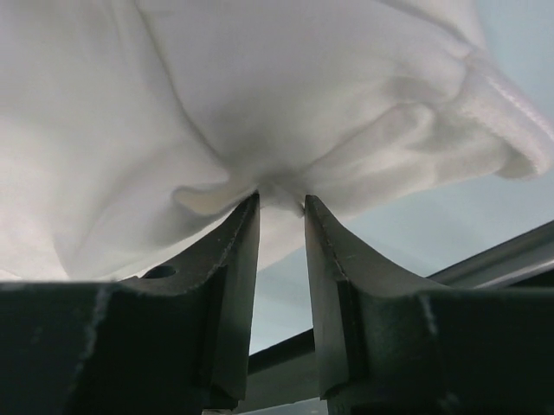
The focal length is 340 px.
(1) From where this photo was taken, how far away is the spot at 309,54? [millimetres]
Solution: That's 99mm.
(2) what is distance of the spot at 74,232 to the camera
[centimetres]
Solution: 17.0cm.
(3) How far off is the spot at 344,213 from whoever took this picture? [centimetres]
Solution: About 14.9cm from the camera.
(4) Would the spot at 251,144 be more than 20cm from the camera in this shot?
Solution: no
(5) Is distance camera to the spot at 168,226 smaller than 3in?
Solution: no
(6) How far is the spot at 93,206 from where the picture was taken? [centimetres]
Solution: It's about 15.8cm away.
